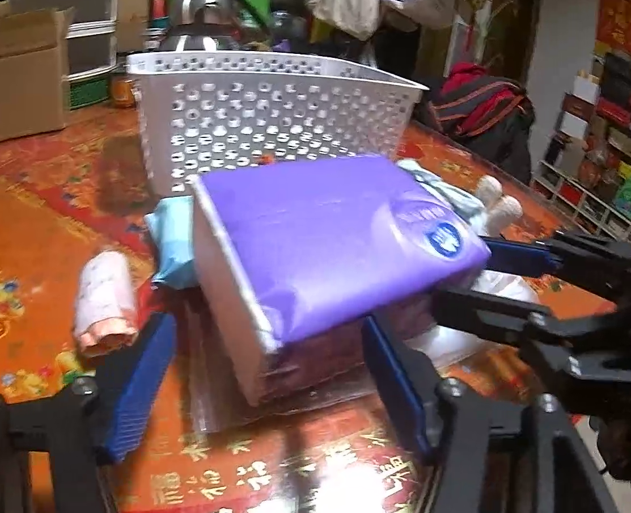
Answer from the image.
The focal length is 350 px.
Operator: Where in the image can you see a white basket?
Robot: <270, 116>
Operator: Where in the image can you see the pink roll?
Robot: <107, 302>
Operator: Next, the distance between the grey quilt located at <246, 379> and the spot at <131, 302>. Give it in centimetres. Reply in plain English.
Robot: I can't find the grey quilt in this picture.
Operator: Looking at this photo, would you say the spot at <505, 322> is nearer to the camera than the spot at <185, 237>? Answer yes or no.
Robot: Yes
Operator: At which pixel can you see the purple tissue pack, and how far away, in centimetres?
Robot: <327, 241>, 13 cm
